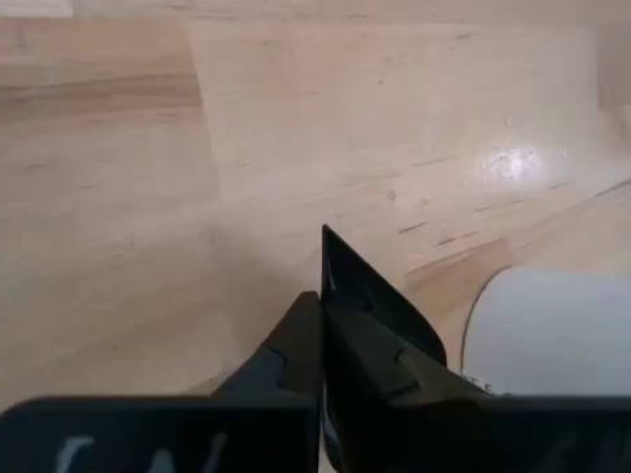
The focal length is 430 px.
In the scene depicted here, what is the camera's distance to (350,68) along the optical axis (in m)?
0.138

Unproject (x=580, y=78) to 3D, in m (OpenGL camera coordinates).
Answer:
(0.140, 0.084, -0.236)

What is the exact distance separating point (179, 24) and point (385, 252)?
97 mm

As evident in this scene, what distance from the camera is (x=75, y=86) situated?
90 mm

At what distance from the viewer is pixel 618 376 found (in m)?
0.143

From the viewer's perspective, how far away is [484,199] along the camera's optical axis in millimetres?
189

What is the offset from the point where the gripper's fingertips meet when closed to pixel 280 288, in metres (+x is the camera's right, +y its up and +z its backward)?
(-0.013, 0.005, -0.017)

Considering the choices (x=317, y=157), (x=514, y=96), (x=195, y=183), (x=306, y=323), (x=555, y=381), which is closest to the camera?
(x=306, y=323)

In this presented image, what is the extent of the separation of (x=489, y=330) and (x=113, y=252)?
14.9cm

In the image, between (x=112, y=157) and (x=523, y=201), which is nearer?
(x=112, y=157)

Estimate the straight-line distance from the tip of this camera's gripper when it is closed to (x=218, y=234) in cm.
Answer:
3.5

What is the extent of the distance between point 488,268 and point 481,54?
91 millimetres

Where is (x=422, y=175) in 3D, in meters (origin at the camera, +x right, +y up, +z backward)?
(0.040, 0.023, -0.163)

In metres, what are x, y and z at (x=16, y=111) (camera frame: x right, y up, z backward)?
(-0.062, 0.026, -0.083)

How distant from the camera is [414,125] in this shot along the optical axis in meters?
0.158

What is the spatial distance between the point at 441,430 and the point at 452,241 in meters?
0.141

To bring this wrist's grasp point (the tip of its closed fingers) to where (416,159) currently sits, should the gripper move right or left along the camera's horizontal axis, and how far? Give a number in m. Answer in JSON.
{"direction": "right", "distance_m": 0.035}

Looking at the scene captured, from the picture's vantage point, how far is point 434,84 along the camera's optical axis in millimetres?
164

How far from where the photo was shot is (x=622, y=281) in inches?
6.64

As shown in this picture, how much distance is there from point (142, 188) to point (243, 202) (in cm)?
2.8

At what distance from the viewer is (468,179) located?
18.1cm

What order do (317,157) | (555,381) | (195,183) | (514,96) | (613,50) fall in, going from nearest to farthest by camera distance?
(195,183), (317,157), (555,381), (514,96), (613,50)

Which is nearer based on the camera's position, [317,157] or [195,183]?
[195,183]

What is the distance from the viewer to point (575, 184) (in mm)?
242

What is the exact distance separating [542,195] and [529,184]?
0.015 meters

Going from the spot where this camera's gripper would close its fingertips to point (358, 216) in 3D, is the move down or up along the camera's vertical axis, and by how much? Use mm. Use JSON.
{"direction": "up", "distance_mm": 27}
